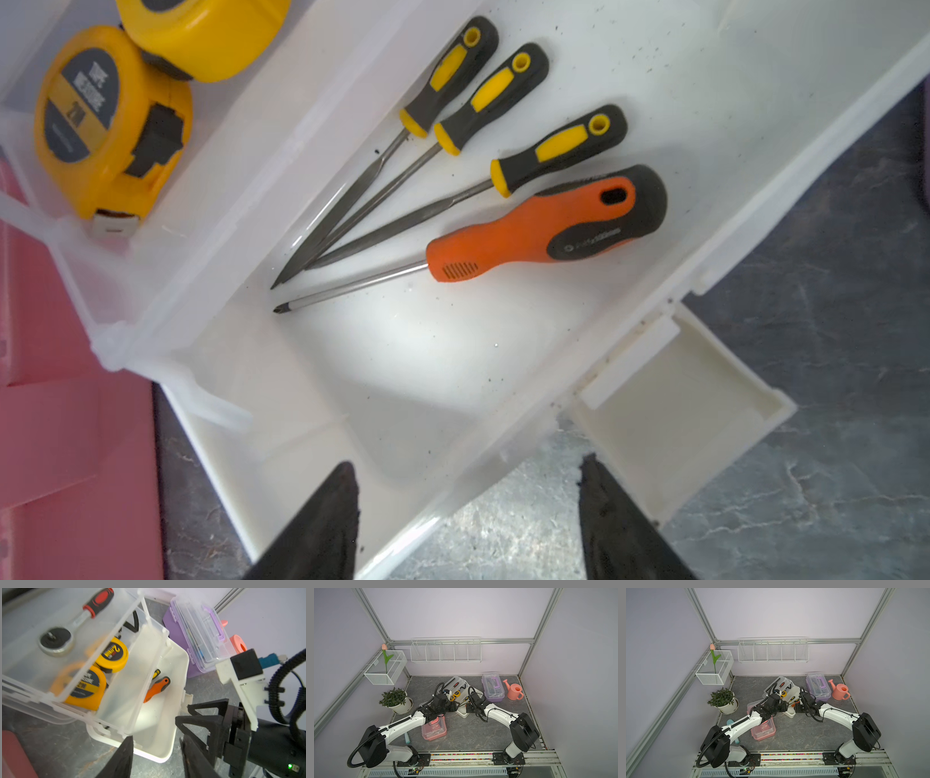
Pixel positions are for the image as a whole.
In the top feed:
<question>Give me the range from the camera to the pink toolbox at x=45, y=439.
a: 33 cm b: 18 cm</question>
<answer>b: 18 cm</answer>
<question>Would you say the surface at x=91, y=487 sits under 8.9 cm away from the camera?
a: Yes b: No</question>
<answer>b: No</answer>
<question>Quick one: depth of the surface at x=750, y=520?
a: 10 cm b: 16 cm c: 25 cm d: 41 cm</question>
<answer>b: 16 cm</answer>
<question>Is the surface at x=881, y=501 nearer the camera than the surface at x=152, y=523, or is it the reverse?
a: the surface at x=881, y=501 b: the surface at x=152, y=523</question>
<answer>a: the surface at x=881, y=501</answer>
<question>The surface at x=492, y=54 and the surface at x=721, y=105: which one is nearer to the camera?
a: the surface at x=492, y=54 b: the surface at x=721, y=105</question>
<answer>b: the surface at x=721, y=105</answer>
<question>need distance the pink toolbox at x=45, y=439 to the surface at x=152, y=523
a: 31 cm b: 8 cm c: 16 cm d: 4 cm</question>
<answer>b: 8 cm</answer>
